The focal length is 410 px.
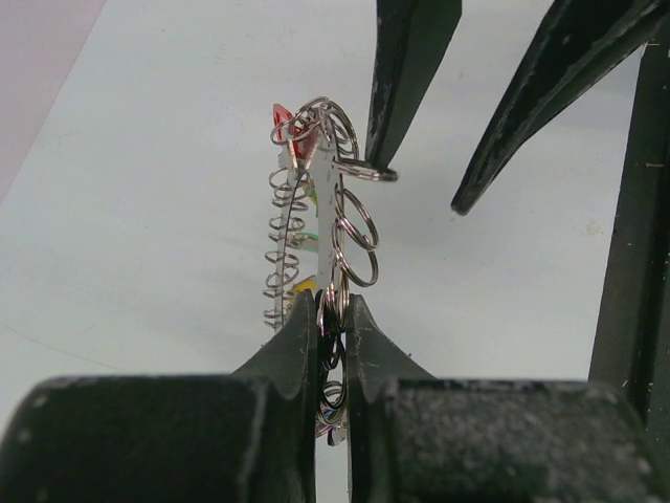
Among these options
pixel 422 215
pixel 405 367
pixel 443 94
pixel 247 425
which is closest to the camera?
pixel 247 425

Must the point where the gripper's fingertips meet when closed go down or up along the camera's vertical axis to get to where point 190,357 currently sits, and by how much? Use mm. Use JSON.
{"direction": "down", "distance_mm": 87}

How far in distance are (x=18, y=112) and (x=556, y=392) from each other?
2.291 feet

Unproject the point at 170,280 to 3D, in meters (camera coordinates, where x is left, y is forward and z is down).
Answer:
(0.185, 0.448, 0.028)

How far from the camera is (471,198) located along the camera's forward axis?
0.410 ft

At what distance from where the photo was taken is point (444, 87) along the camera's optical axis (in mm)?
437

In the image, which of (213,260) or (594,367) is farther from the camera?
(213,260)

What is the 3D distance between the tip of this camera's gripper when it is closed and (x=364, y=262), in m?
0.252

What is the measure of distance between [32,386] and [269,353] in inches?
19.68

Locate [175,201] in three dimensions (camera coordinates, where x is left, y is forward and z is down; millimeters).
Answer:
(191, 477, -62)

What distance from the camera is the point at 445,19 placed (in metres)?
0.124

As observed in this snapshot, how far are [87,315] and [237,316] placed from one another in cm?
18.7

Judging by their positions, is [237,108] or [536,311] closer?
[536,311]

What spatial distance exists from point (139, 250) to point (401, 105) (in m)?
0.425

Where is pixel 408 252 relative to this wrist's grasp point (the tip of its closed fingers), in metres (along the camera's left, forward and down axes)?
(-0.069, 0.244, -0.020)

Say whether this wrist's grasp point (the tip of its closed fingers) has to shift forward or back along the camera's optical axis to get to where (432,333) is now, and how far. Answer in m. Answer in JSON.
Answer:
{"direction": "forward", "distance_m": 0.216}

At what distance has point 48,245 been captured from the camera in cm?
50.3

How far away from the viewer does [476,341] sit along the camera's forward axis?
35.5 cm

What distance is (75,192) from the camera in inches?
20.38

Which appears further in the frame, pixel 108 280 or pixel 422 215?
pixel 108 280

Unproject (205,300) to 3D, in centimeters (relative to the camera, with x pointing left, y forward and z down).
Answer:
(14.0, 43.0, 4.8)

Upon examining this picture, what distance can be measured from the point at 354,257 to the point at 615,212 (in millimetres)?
238

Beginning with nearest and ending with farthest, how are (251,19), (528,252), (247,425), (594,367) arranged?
1. (247,425)
2. (594,367)
3. (528,252)
4. (251,19)

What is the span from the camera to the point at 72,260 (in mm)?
488

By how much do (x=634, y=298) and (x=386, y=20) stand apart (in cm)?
34.0

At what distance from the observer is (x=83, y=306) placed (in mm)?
465

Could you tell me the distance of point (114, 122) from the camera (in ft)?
1.763
